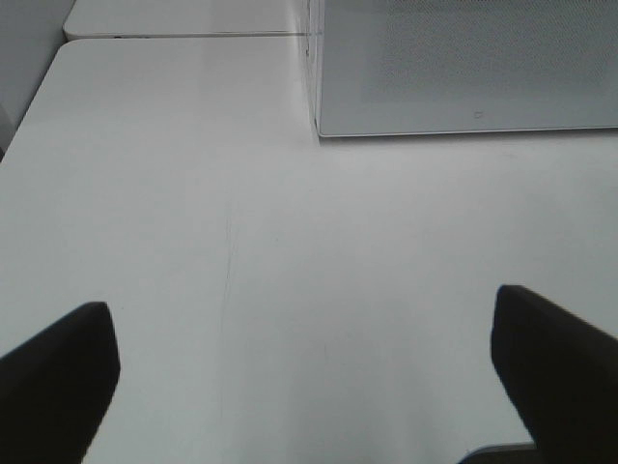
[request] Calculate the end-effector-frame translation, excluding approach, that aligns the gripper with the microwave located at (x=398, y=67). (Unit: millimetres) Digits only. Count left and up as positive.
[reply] -93, +38
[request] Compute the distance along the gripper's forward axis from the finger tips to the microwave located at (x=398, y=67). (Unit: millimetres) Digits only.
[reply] 376
